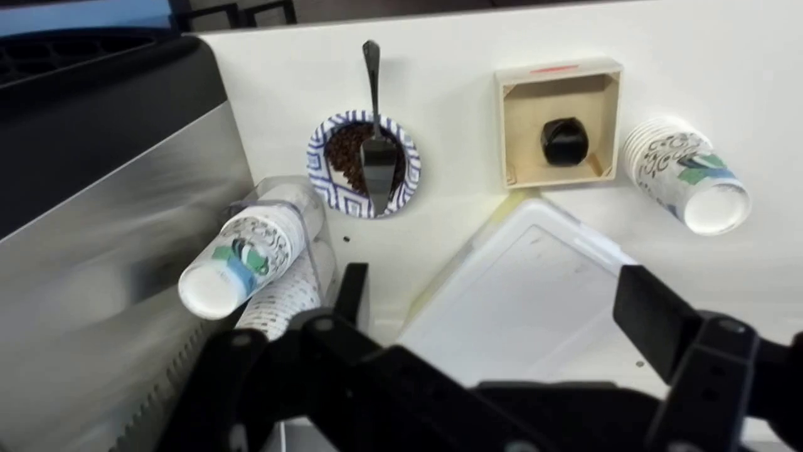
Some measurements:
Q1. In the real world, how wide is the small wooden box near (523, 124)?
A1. That'd be about 143 mm.

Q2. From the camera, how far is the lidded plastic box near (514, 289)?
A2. I'd say 602 mm.

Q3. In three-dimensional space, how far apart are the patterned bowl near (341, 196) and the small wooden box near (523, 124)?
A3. Somewhere around 279 mm.

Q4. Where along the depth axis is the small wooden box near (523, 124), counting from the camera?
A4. About 610 mm.

